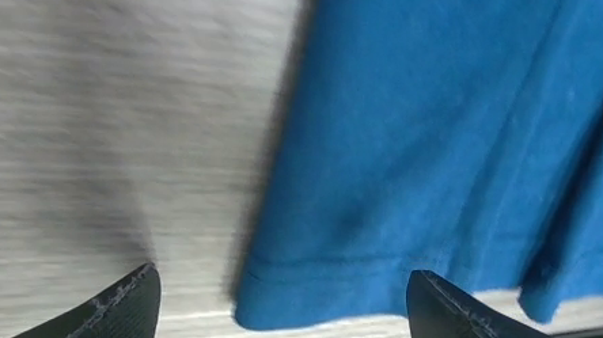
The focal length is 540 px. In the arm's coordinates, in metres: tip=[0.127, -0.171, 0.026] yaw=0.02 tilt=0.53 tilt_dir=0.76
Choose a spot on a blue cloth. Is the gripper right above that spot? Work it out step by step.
Blue cloth: at (509, 116)
Spot straight below the gripper: (274, 261)
Gap right in the image: about 0.083 m
Gap up in the image: about 0.033 m
Image right, in the arm's axes = (cos(yaw), sin(yaw)) = (cos(0.02), sin(0.02)) = (1.000, 0.020)
Image up, in the arm's axes = (-sin(yaw), cos(yaw)) = (-0.020, 1.000)
Move = gap right * image right + gap up * image up = 0.083 * (1.000, 0.020) + 0.033 * (-0.020, 1.000) = (0.082, 0.035) m
Goal = tip + move = (0.127, -0.171) + (0.082, 0.035) = (0.209, -0.136) m
Length of the move = sqrt(0.082^2 + 0.035^2) = 0.089 m
Lined up (within 0.02 m)? 0.089 >= 0.02, so no
